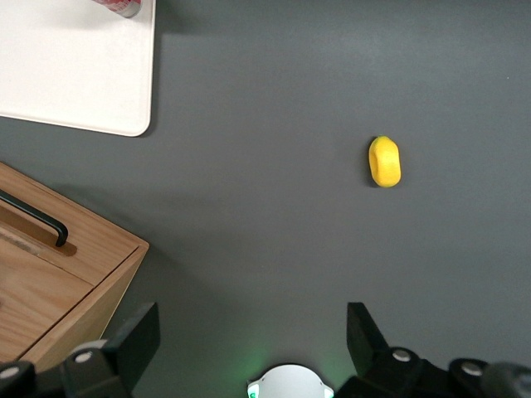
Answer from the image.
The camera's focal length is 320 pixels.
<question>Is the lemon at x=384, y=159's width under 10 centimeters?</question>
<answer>yes</answer>
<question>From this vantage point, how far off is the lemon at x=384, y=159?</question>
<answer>Estimated at 50.7 centimeters.</answer>
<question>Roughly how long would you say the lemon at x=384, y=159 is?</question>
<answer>I make the lemon at x=384, y=159 about 8.2 centimeters.</answer>
